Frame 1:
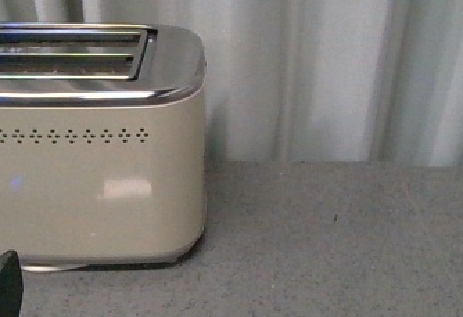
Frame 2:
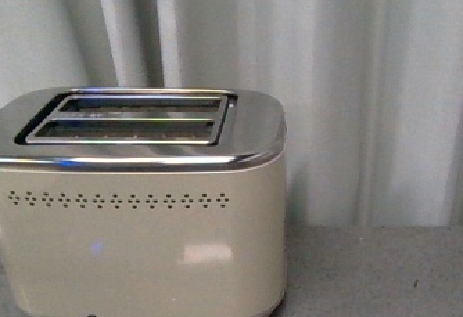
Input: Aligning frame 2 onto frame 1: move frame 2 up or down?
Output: Up.
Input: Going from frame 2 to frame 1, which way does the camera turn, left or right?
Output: Right.
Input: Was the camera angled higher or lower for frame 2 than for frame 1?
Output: Higher.
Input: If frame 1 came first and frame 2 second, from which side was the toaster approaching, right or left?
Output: Left.
